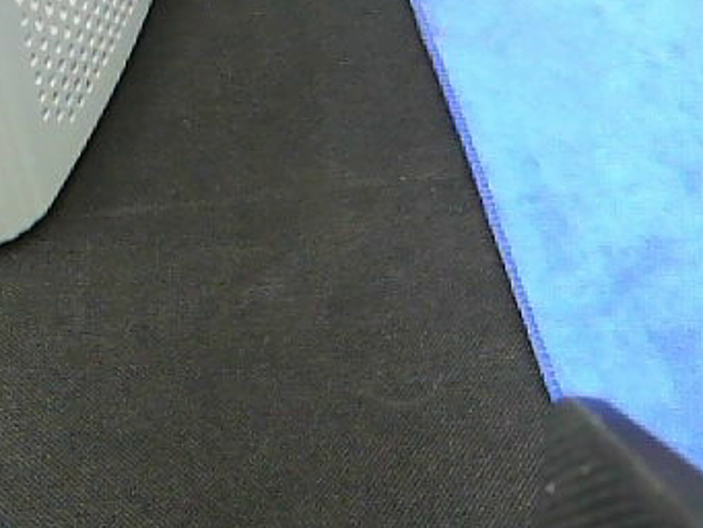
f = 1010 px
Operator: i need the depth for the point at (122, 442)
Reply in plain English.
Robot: The camera is 0.388m from the point at (122, 442).
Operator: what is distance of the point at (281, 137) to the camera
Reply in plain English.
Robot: 0.492m.
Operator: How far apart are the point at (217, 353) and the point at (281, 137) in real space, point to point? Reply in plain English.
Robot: Around 0.126m, point to point.
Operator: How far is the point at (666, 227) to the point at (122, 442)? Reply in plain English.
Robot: About 0.258m, straight-line.
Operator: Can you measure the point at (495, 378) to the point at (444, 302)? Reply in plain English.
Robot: roughly 0.041m
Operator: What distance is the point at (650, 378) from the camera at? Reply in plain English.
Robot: Maybe 0.425m.
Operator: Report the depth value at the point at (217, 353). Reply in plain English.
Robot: Looks like 0.415m.
